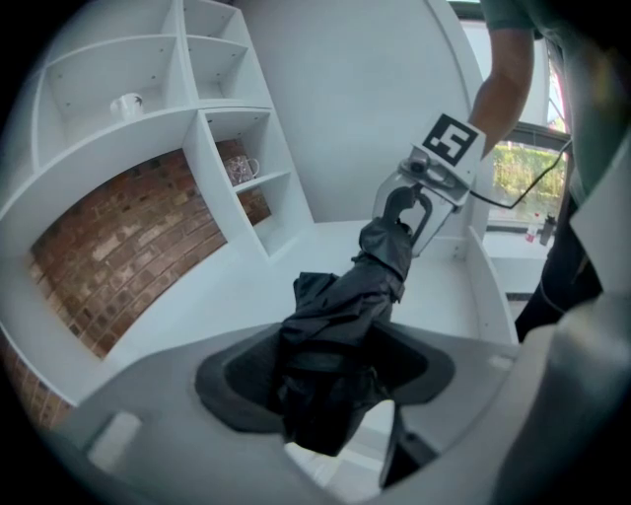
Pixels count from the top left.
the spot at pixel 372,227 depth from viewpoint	16.5 cm
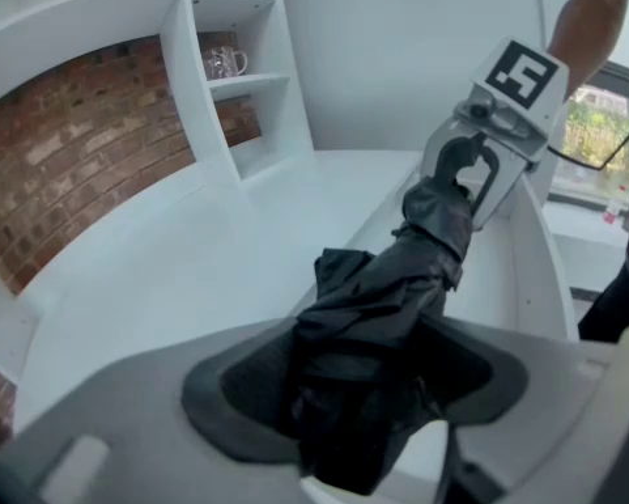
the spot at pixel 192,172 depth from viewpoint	55.5 cm
